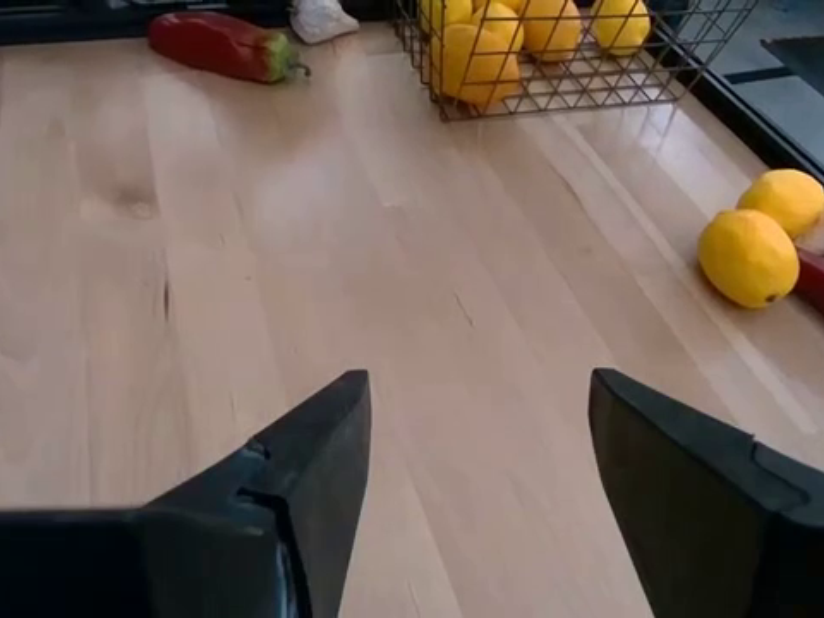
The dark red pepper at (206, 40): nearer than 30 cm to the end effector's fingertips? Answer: No
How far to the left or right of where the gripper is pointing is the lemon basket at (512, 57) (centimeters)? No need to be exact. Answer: 6 right
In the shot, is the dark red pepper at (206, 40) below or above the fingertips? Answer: Above
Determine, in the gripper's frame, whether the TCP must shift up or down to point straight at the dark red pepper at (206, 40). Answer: up
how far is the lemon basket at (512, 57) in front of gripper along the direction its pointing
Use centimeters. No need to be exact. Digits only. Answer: 37
